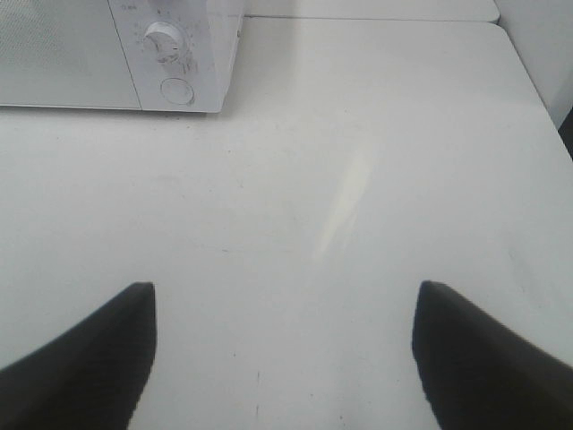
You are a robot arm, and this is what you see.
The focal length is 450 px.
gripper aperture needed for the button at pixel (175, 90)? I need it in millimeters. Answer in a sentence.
Side to side, the width of the button at pixel (175, 90) is about 35 mm.
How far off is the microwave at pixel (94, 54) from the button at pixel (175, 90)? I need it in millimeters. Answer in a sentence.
From the button at pixel (175, 90) to the microwave at pixel (94, 54) it is 87 mm.
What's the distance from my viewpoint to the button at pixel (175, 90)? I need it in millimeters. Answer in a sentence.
The range from the camera to the button at pixel (175, 90) is 494 mm.
